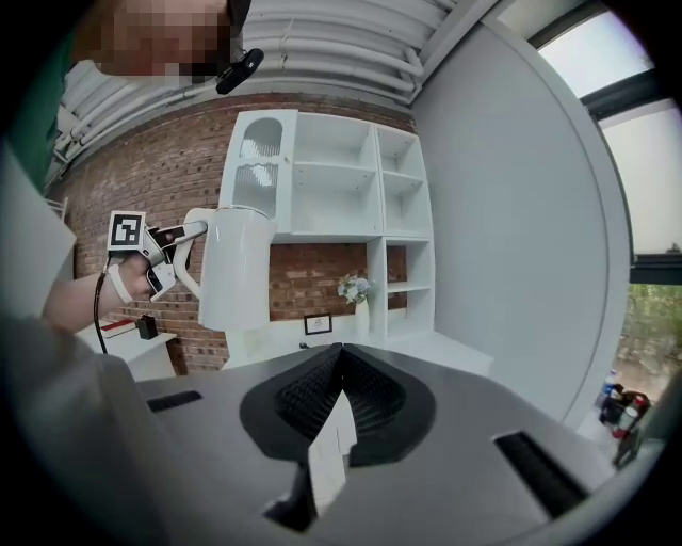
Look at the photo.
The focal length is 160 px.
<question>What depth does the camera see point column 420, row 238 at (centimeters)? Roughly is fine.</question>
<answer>76 cm</answer>
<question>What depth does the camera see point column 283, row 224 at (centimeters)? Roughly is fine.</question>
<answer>59 cm</answer>
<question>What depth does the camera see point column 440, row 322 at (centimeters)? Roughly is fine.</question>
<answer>104 cm</answer>
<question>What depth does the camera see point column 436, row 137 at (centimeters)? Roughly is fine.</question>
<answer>93 cm</answer>
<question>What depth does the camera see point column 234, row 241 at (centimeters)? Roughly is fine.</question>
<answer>28 cm</answer>
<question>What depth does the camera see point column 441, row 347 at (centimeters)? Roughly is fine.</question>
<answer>62 cm</answer>
